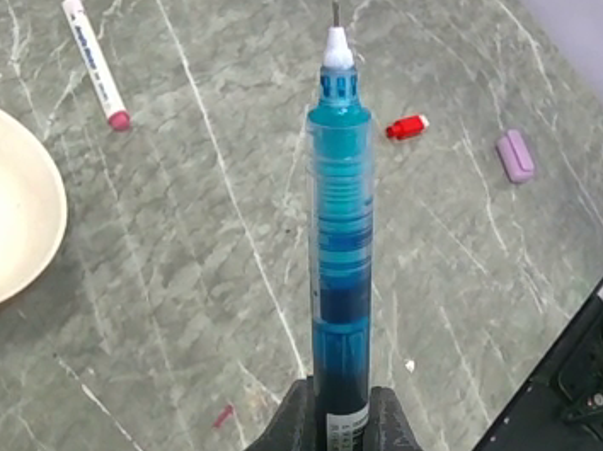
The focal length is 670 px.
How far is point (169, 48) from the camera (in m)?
0.45
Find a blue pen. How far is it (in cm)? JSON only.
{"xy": [341, 235], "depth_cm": 9.7}
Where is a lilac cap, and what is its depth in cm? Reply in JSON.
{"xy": [511, 147], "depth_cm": 58.3}
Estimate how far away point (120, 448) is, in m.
0.34
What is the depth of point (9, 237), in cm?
33.3
